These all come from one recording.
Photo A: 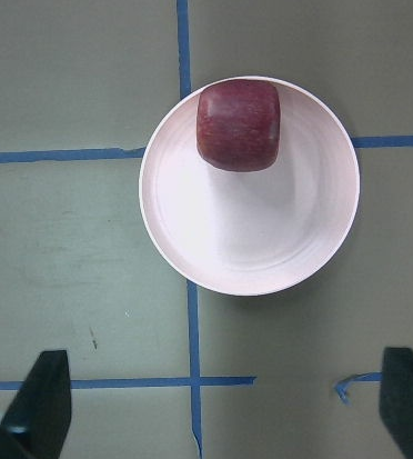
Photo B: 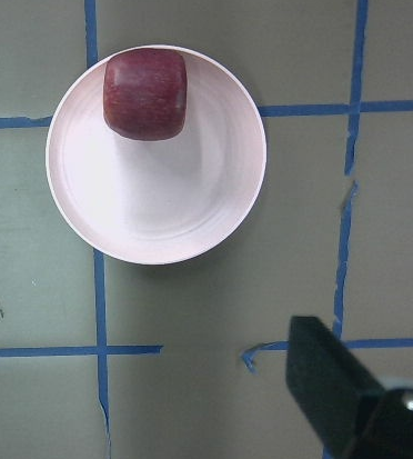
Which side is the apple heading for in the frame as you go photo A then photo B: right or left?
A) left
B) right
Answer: A
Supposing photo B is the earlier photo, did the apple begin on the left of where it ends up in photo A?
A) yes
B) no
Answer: A
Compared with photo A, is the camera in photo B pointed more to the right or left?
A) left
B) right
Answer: B
